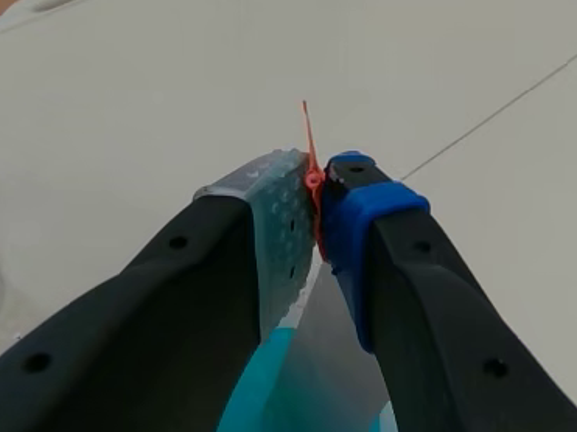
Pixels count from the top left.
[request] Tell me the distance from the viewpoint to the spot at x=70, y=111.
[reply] Approximately 37.2cm.
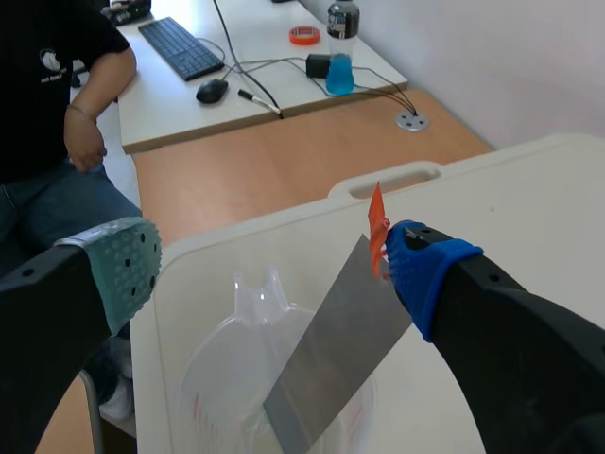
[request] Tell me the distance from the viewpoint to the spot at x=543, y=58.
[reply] Approximately 60.8cm.
